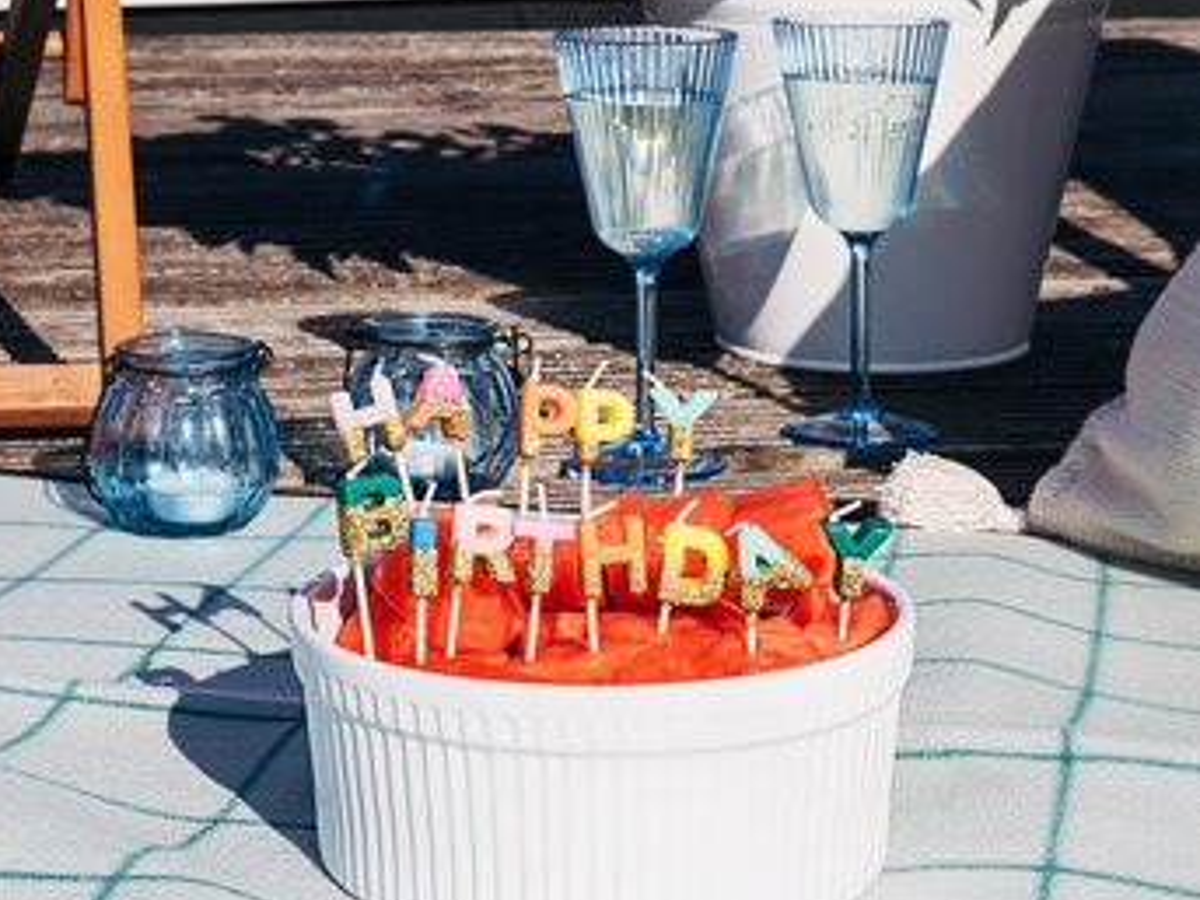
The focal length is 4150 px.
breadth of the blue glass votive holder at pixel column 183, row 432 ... 0.08 metres
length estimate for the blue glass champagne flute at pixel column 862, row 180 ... 0.20 metres
